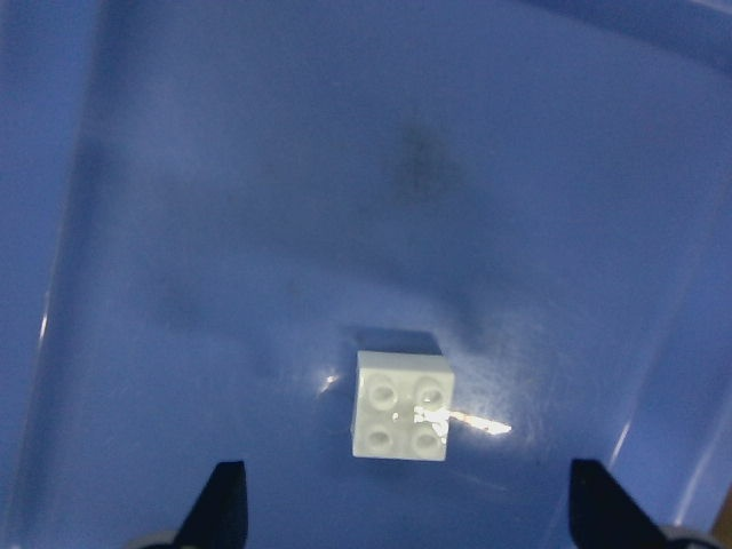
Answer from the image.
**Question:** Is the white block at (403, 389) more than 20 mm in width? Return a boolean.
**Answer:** True

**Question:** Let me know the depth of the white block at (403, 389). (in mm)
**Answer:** 185 mm

